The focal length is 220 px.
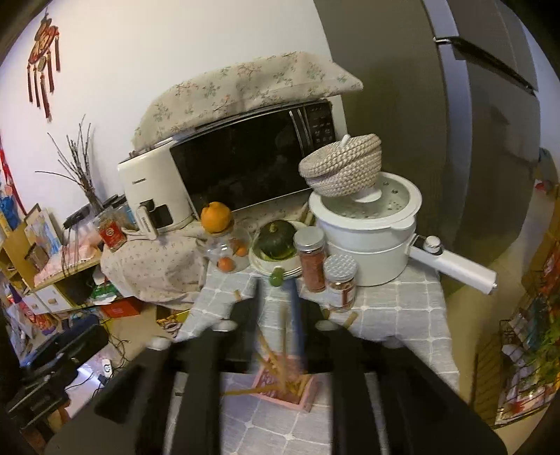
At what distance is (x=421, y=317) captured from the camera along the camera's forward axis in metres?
0.33

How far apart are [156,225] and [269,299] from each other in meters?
0.45

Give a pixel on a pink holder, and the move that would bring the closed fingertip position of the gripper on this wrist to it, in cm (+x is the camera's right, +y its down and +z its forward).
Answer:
(297,396), offset (2.8, 19.2, 10.5)

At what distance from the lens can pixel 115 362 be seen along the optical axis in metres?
0.69

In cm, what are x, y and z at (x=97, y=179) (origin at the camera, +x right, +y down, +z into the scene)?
(-88.0, -25.7, 76.6)

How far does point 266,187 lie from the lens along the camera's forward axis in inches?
23.55

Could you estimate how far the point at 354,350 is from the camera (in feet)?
0.21

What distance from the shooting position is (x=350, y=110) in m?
0.73

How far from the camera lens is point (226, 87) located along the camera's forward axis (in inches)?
16.57

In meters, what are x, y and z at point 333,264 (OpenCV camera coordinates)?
(0.103, 0.058, 0.373)

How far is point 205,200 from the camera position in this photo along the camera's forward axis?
58.9 cm

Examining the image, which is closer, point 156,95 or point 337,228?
point 337,228

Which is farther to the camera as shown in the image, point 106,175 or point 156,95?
point 106,175

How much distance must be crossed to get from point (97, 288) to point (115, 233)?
391 mm

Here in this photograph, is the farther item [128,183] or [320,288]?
[128,183]

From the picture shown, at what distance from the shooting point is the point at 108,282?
29.99 inches

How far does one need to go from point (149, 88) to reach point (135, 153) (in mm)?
329

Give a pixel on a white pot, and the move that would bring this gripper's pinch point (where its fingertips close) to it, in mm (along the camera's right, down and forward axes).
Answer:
(367,238), offset (156, -24, 221)

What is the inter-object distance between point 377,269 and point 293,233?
0.713 ft
